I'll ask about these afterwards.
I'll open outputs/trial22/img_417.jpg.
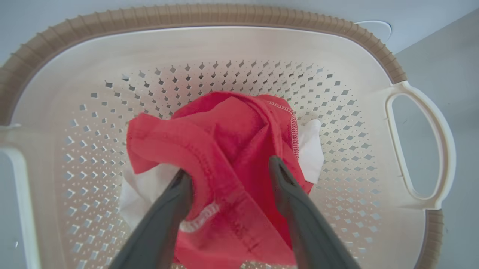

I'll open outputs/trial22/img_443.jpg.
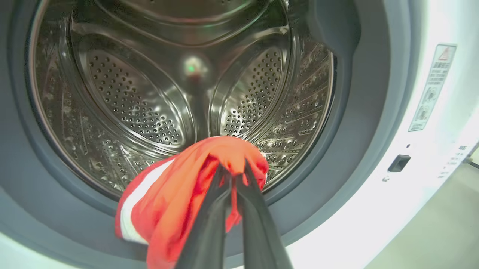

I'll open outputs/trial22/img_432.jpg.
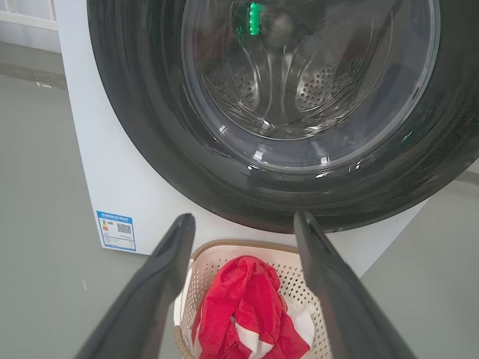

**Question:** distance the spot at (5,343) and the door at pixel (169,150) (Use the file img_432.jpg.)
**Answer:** 17.9 inches

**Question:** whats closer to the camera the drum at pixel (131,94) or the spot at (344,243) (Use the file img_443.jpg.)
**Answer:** the spot at (344,243)

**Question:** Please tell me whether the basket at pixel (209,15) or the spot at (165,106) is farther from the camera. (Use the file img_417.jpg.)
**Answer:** the spot at (165,106)

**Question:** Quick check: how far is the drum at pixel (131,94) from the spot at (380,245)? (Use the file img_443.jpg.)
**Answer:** 23.3 inches

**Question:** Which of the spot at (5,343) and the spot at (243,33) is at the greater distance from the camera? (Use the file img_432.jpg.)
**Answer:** the spot at (5,343)

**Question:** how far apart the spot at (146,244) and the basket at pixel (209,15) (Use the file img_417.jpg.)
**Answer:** 6.2 inches

